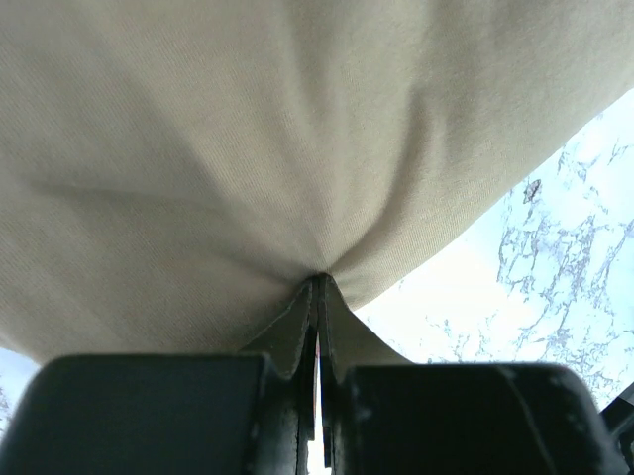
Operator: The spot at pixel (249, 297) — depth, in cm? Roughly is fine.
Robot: 14cm
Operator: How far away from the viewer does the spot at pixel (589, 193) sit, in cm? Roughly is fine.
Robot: 20cm
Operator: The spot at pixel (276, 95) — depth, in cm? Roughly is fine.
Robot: 12cm
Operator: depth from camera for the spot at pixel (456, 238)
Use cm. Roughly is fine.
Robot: 17cm
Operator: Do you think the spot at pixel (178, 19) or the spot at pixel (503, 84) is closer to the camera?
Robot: the spot at pixel (178, 19)
